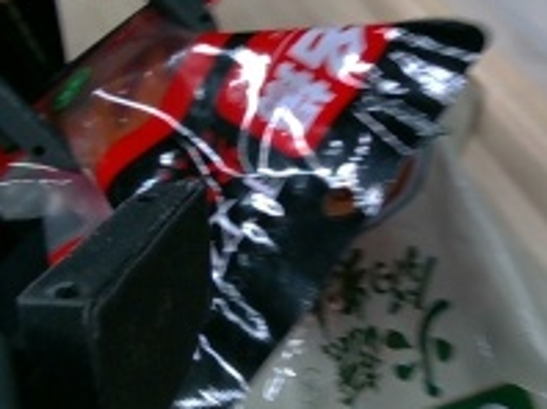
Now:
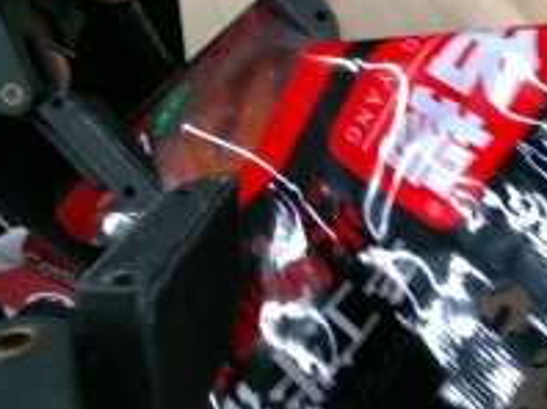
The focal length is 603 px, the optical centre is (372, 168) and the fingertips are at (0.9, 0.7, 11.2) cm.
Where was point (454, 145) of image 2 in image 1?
[307, 102]
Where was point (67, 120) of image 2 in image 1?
out of view
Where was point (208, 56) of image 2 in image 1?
[106, 46]
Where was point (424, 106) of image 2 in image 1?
[285, 77]
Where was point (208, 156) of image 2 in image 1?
[112, 121]
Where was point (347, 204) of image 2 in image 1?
[230, 146]
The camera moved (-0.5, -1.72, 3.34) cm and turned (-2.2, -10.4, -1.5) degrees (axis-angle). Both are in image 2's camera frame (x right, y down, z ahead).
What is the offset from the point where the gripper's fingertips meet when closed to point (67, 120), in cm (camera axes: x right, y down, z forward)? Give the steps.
Match in image 1: out of view, so can't triangulate
Estimated depth ≈ 13.0 cm
Right of the camera = (x - centre x) × depth / focal length = (67 - 372) × 13.0 / 603 = -6.6 cm
Down from the camera = (y - centre y) × depth / focal length = (120 - 168) × 13.0 / 603 = -1.0 cm
From the fingertips = (right, down, depth) - fingertips = (-6.6, -1.0, 13.0) - (0.9, 0.7, 11.2) = (-7.5, -1.7, 1.8) cm
Is that point where the fingertips would close? no
